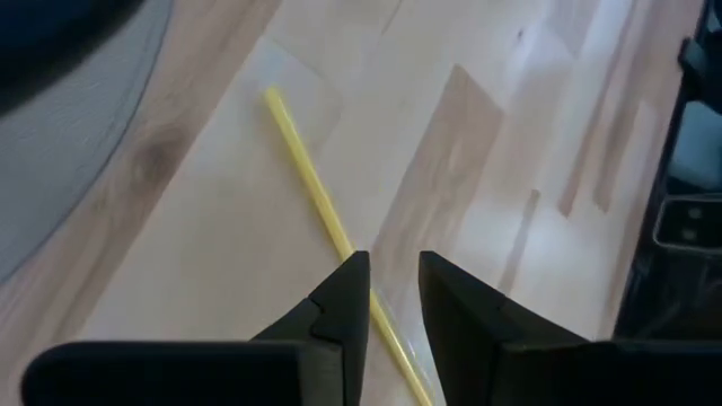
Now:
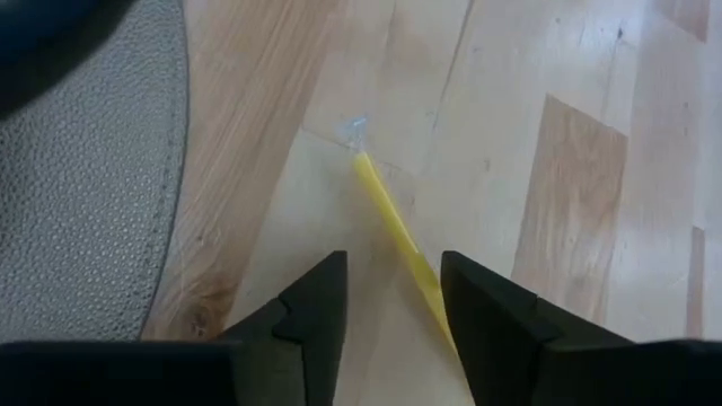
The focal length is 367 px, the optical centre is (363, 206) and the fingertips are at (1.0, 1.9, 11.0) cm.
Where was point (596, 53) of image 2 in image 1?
[500, 41]
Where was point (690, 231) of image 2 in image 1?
[530, 192]
